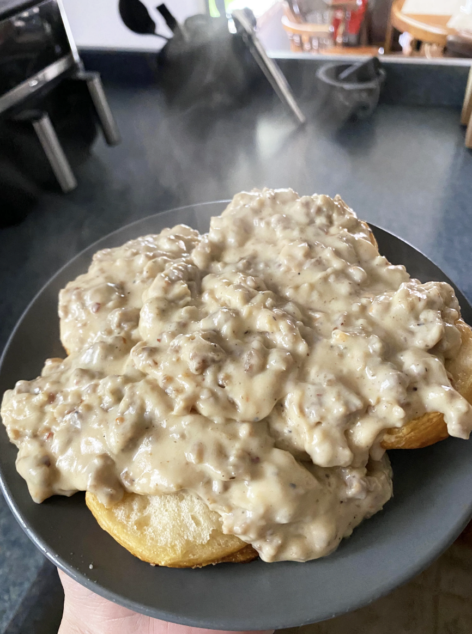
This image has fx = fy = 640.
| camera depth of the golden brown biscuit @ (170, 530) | 27.3 cm |
